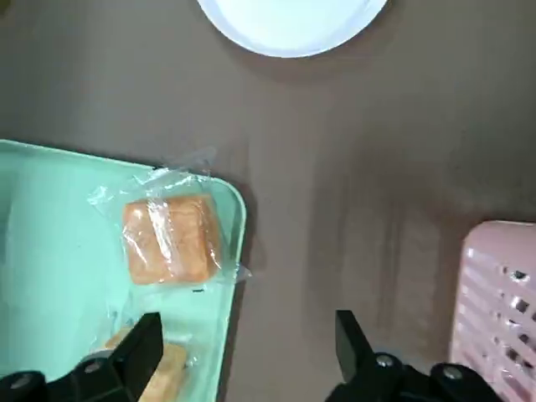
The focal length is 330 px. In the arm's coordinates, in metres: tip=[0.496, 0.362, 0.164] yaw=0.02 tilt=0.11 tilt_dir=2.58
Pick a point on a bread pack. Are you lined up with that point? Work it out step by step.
Bread pack: pixel (168, 239)
Where the gripper would land: (276, 249)
Error right in the image ≈ -0.087 m
Error up in the image ≈ 0.018 m
Image right, in the arm's axes = (cos(yaw), sin(yaw)) = (cos(0.02), sin(0.02)) = (1.000, 0.020)
Image up, in the arm's axes = (-sin(yaw), cos(yaw)) = (-0.020, 1.000)
Move = error right × image right + error up × image up = -0.087 × (1.000, 0.020) + 0.018 × (-0.020, 1.000) = (-0.087, 0.016) m
New position = tip + move = (0.496, 0.362) + (-0.087, 0.016) = (0.409, 0.378) m
Distance to move = √((-0.087)² + 0.016²) = 0.088 m
Lined up (within 0.02 m)? 0.088 ≥ 0.02, so no
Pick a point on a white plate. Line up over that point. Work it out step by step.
White plate: pixel (289, 20)
Where the gripper would land: (276, 249)
Error right in the image ≈ 0.014 m
Error up in the image ≈ 0.212 m
Image right, in the arm's axes = (cos(yaw), sin(yaw)) = (cos(0.02), sin(0.02)) = (1.000, 0.020)
Image up, in the arm's axes = (-sin(yaw), cos(yaw)) = (-0.020, 1.000)
Move = error right × image right + error up × image up = 0.014 × (1.000, 0.020) + 0.212 × (-0.020, 1.000) = (0.010, 0.212) m
New position = tip + move = (0.496, 0.362) + (0.010, 0.212) = (0.506, 0.574) m
Distance to move = √(0.010² + 0.212²) = 0.212 m
Lined up already (within 0.02 m)? 0.212 ≥ 0.02, so no
